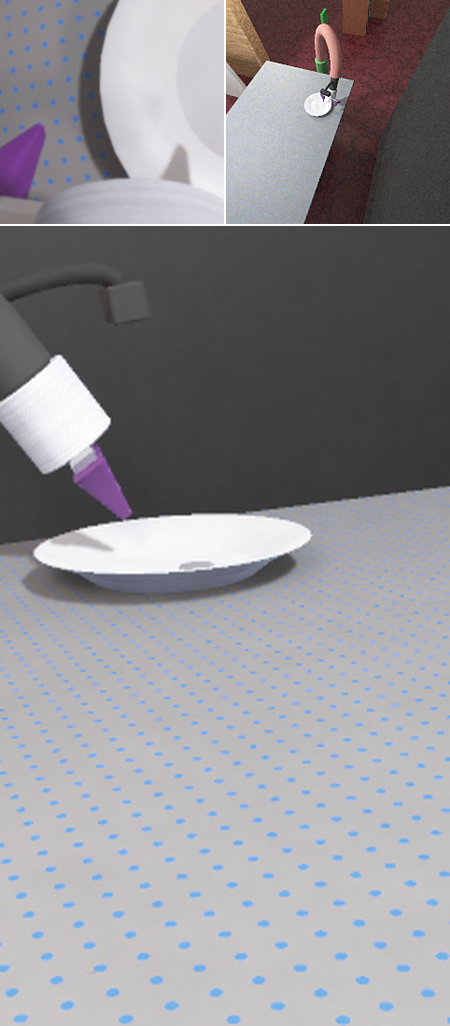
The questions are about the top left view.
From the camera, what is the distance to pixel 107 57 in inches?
5.16

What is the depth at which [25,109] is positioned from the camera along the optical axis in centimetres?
15.9

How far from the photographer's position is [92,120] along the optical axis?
15.4cm

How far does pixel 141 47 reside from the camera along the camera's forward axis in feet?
0.446
